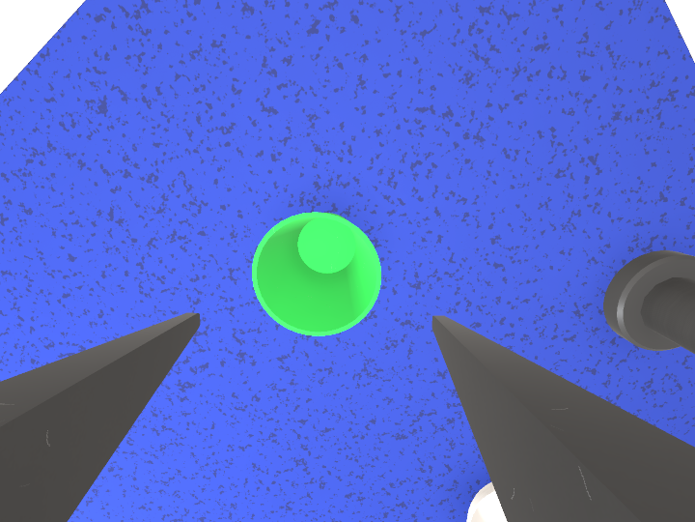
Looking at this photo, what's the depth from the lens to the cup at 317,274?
It's 307 millimeters away.
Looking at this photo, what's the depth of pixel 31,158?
It's 293 millimeters away.
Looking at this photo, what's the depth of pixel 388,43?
It's 267 millimeters away.
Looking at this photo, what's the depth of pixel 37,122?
It's 285 millimeters away.
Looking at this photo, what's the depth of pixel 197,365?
It's 343 millimeters away.
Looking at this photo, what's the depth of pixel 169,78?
It's 276 millimeters away.
